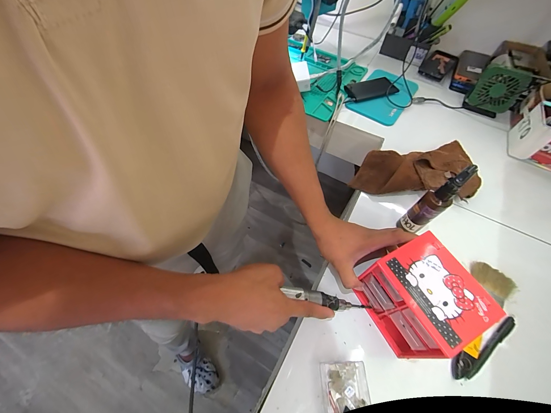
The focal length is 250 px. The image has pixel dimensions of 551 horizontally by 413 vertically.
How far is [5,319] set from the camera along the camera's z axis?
0.197 meters

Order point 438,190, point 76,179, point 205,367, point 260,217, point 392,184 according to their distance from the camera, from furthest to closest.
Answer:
point 260,217, point 205,367, point 392,184, point 438,190, point 76,179

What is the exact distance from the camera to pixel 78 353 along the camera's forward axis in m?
0.971

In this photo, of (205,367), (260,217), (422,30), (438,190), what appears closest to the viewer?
(438,190)

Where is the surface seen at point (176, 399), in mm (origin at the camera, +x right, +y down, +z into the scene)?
(-367, 715, 915)

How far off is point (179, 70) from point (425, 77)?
2.651ft

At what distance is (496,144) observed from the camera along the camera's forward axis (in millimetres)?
608

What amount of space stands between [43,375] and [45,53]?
4.339ft

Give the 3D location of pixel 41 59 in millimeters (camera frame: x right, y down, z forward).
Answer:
(-102, -64, 108)

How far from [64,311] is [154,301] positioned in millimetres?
71

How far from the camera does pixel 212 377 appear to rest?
920 millimetres

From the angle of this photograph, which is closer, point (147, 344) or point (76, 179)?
point (76, 179)

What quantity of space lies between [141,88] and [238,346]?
107.3 centimetres

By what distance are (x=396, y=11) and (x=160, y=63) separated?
0.810 meters

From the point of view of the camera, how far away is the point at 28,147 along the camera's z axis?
12.5 cm

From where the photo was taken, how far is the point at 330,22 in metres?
0.730

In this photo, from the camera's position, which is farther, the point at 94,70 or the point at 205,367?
the point at 205,367

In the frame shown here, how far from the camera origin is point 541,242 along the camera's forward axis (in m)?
0.467

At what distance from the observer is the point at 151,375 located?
3.104 feet

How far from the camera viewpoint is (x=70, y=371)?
3.071 feet

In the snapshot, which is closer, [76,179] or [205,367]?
[76,179]

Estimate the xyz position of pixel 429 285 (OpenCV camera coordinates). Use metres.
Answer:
(0.186, 0.095, 0.300)

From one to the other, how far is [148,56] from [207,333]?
3.616ft
